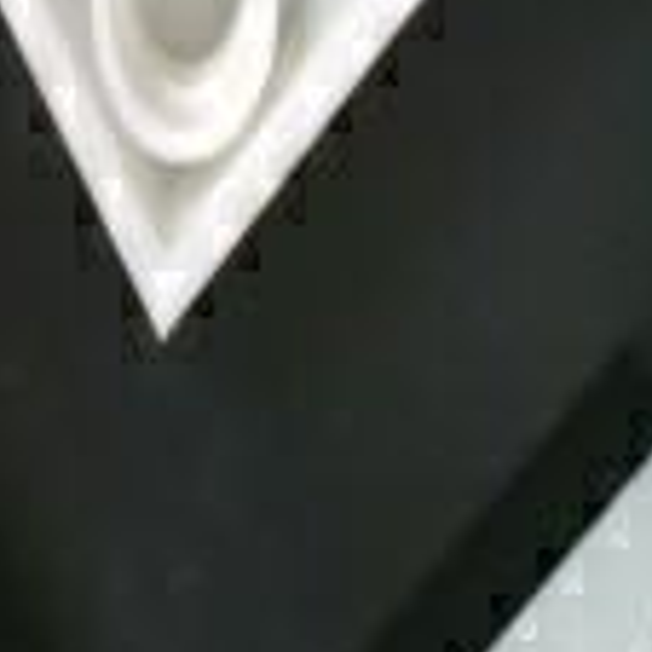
The real-world distance between the spot at pixel (37, 608) and the spot at pixel (100, 383) is approximately 3.4cm.
The camera is separated from the spot at pixel (181, 424) by 19.9cm.
The range from the camera to the spot at pixel (100, 383) is 19.4cm.
